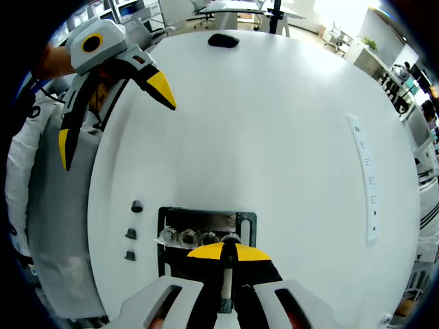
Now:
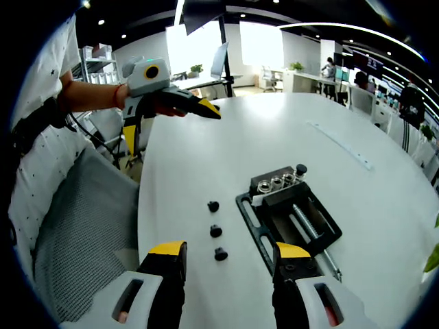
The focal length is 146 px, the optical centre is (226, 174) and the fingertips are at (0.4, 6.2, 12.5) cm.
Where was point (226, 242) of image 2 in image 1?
[138, 248]
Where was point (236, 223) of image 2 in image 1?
[151, 236]
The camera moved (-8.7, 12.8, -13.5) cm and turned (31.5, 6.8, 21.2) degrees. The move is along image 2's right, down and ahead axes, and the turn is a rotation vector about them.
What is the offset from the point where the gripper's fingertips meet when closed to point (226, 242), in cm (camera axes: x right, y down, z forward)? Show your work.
Match in image 1: (138, 248)
Lens distortion: too large to triangulate
Estimated depth ≈ 19.8 cm
Right of the camera ≈ 0.1 cm
Down from the camera ≈ 10.0 cm
From the fingertips = (right, down, depth) − fingertips = (0.1, 10.0, 19.8) − (0.4, 6.2, 12.5) = (-0.3, 3.8, 7.3) cm
If I closed now, would that point be between the fingertips? no
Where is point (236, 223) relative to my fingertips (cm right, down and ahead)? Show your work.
Match in image 1: (151, 236)
Lens distortion: too large to triangulate
Estimated depth ≈ 21.9 cm
Right of the camera ≈ 1.6 cm
Down from the camera ≈ 7.7 cm
From the fingertips = (right, down, depth) − fingertips = (1.6, 7.7, 21.9) − (0.4, 6.2, 12.5) = (1.2, 1.5, 9.4) cm
If I closed now, would that point be between the fingertips? no
